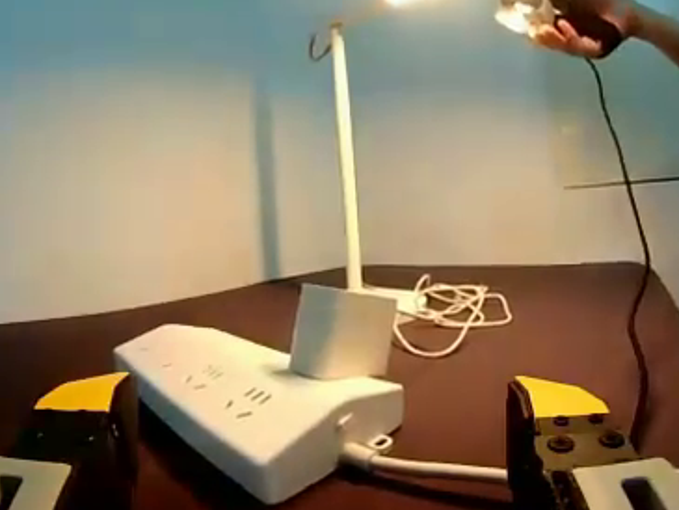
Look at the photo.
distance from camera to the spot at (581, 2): 10.3 inches.
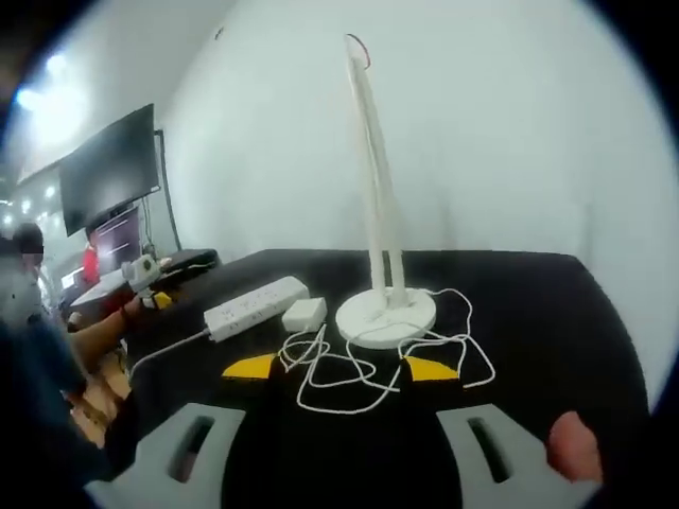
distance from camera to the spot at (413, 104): 17.8 inches.
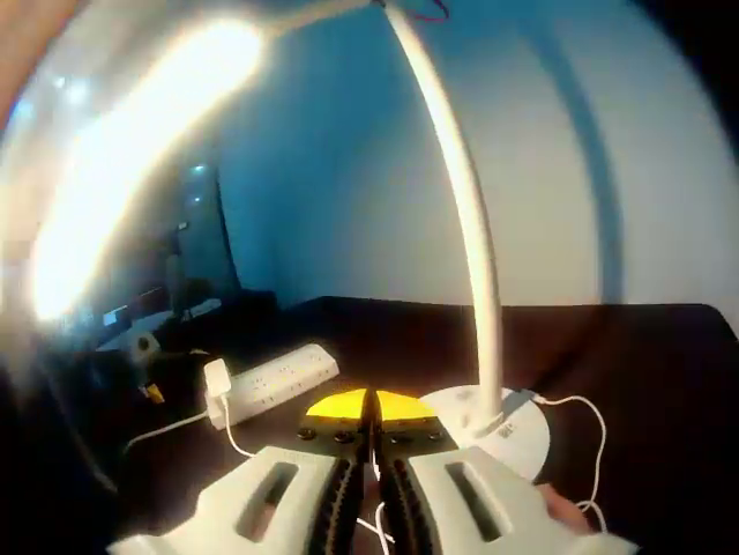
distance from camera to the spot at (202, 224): 83.4 inches.
